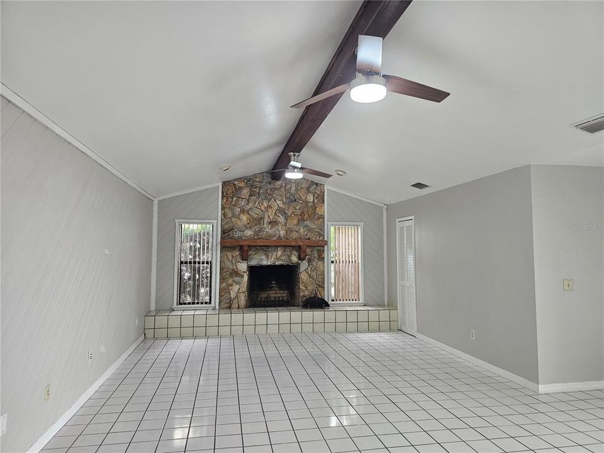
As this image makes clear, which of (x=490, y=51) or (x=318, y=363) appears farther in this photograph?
(x=318, y=363)

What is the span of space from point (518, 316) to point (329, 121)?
2.83m

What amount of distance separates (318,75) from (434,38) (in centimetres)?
98

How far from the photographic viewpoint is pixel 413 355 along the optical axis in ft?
16.4

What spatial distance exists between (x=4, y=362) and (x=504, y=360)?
4.40 m

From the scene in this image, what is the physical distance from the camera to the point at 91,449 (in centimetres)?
254

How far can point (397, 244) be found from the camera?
6766 millimetres

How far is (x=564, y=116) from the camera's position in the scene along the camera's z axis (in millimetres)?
2980

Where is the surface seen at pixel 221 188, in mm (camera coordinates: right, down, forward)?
(-1438, -677, 6762)

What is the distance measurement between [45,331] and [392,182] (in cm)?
466

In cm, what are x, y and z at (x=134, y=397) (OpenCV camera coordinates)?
(-152, 156, 347)

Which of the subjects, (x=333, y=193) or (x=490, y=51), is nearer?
(x=490, y=51)

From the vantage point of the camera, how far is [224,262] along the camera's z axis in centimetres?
666

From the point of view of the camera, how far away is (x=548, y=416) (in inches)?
123

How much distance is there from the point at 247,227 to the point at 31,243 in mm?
4433

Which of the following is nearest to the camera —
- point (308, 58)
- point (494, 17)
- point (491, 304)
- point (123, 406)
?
point (494, 17)

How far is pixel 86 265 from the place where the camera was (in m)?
3.40

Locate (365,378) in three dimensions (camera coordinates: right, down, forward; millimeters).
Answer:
(678, 1612, 4035)

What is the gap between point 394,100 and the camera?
3291 mm

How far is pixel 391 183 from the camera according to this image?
5.84 metres

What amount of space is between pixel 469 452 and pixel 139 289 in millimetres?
4621

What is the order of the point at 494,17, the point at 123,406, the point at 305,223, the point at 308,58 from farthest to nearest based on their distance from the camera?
the point at 305,223, the point at 123,406, the point at 308,58, the point at 494,17
